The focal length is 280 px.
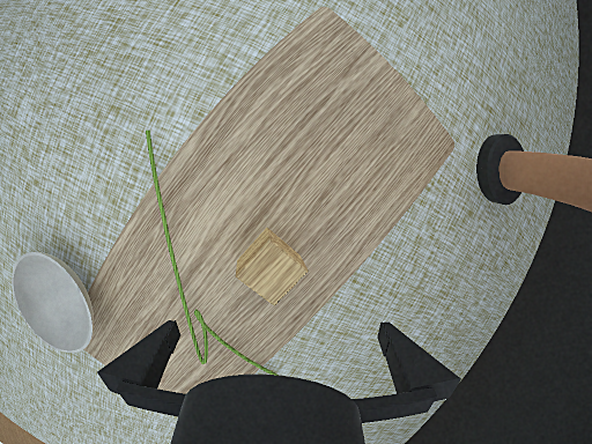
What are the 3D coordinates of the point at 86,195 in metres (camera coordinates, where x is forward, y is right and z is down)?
(0.221, -0.210, -0.026)

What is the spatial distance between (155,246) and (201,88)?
15.5 cm

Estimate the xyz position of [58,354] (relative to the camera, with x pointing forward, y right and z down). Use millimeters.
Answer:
(246, -323, 180)

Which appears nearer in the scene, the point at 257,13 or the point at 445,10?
the point at 257,13

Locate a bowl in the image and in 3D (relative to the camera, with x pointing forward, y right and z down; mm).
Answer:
(53, 302), at (228, -286, 95)

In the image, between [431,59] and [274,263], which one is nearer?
[274,263]

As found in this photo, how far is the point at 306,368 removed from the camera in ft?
0.987

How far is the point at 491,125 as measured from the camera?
0.275m

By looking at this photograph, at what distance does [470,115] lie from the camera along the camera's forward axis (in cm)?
26.8

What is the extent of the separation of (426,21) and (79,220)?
1.437 feet

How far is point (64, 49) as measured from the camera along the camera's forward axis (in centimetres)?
18.0

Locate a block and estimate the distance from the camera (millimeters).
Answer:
[271, 267], 219 millimeters

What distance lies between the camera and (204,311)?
0.864 feet

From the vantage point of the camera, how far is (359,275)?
0.284 metres

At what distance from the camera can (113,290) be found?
0.797 ft

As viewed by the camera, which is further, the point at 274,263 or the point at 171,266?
the point at 171,266

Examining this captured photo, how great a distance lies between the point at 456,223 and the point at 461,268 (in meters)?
0.064

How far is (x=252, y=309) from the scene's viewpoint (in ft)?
0.889

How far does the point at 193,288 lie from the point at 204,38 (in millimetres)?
242
